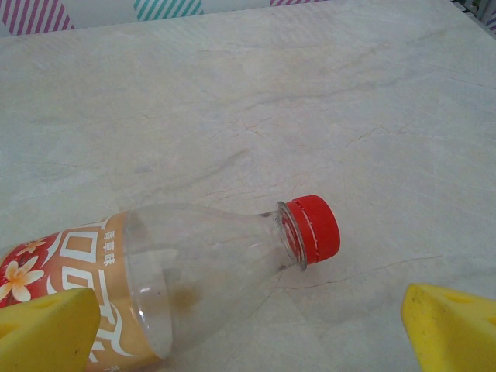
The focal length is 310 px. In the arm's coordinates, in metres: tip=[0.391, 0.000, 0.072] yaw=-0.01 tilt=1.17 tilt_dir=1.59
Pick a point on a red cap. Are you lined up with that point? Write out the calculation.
Red cap: at (312, 213)
Spot straight below the gripper: (258, 349)
Error right in the image: about 0.027 m
Error up in the image: about 0.042 m
Image right, in the arm's axes = (cos(yaw), sin(yaw)) = (cos(-0.01), sin(-0.01)) = (1.000, -0.010)
Image up, in the arm's axes = (-sin(yaw), cos(yaw)) = (0.010, 1.000)
Move = error right * image right + error up * image up = 0.027 * (1.000, -0.010) + 0.042 * (0.010, 1.000) = (0.027, 0.042) m
Goal = tip + move = (0.391, 0.000) + (0.027, 0.042) = (0.418, 0.042) m
Distance to move = sqrt(0.027^2 + 0.042^2) = 0.050 m
Lined up (within 0.02 m)? 0.050 >= 0.02, so no
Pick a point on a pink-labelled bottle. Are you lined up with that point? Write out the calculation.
Pink-labelled bottle: at (145, 271)
Spot straight below the gripper: (258, 349)
Error right in the image: about -0.036 m
Error up in the image: about 0.014 m
Image right, in the arm's axes = (cos(yaw), sin(yaw)) = (cos(-0.01), sin(-0.01)) = (1.000, -0.010)
Image up, in the arm's axes = (-sin(yaw), cos(yaw)) = (0.010, 1.000)
Move = error right * image right + error up * image up = -0.036 * (1.000, -0.010) + 0.014 * (0.010, 1.000) = (-0.036, 0.014) m
Goal = tip + move = (0.391, 0.000) + (-0.036, 0.014) = (0.355, 0.014) m
Distance to move = sqrt((-0.036)^2 + 0.014^2) = 0.039 m
Lined up (within 0.02 m)? 0.039 >= 0.02, so no
